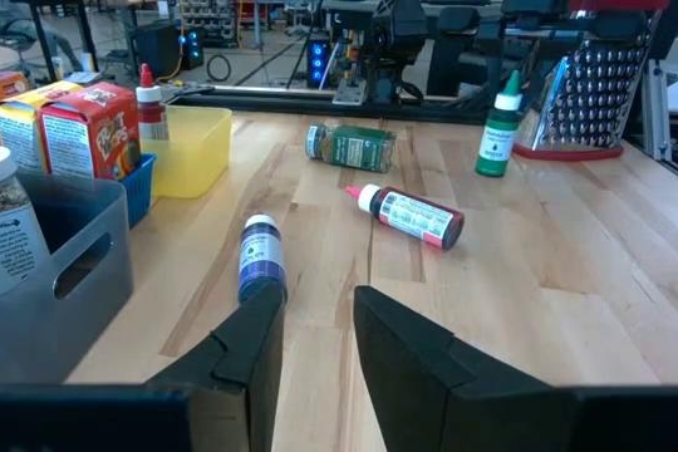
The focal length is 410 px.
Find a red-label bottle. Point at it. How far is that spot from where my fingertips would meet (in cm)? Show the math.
Where the fingertips would meet: pixel (320, 301), depth ~ 11.0 cm
Red-label bottle: pixel (414, 215), depth ~ 38.8 cm
Ahead = object depth - fingertip depth = 38.8 - 11.0 = 27.8 cm
Right of the fingertips ~ 11.6 cm
Down from the fingertips ~ -3.3 cm
Straight-line distance = sqrt(ahead**2 + right**2 + down**2) = sqrt(27.8**2 + 11.6**2 + (-3.3)**2) = 30.3 cm
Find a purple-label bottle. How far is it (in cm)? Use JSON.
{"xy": [260, 259], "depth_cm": 29.9}
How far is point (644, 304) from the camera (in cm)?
33.1
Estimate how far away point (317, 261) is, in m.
0.376
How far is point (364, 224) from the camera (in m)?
0.435
